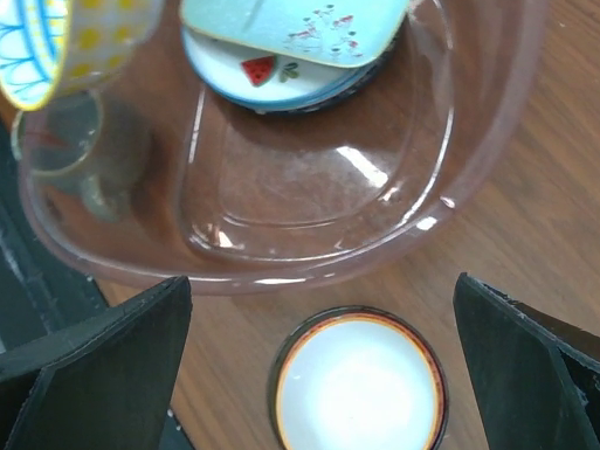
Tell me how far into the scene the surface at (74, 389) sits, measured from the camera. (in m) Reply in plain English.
Looking through the camera, the surface at (74, 389) is about 0.083 m away.
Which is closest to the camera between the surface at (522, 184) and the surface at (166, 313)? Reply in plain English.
Weighing the surface at (522, 184) against the surface at (166, 313) for camera distance, the nearer is the surface at (166, 313).
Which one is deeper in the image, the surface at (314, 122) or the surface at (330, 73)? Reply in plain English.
Between the surface at (314, 122) and the surface at (330, 73), the one that lies farther from the camera is the surface at (314, 122).
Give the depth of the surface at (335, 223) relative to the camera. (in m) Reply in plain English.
The camera is separated from the surface at (335, 223) by 0.421 m.
